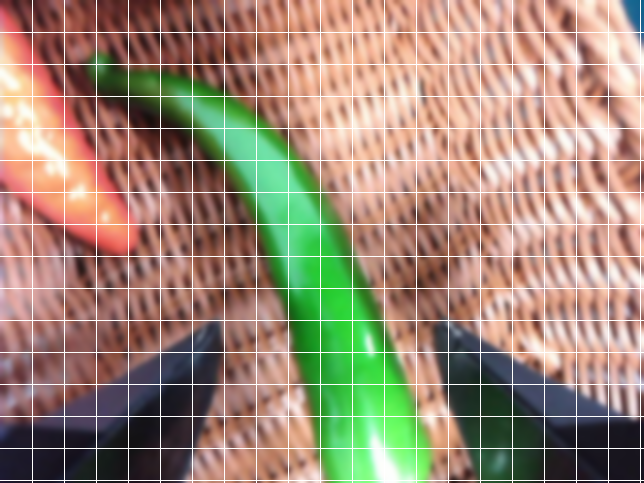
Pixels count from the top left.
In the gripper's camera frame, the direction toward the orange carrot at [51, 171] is up.
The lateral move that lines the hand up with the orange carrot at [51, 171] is 8 centimetres left.
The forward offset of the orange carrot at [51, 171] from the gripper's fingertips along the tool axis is 1 centimetre.
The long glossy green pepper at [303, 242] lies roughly 3 centimetres from the fingertips.
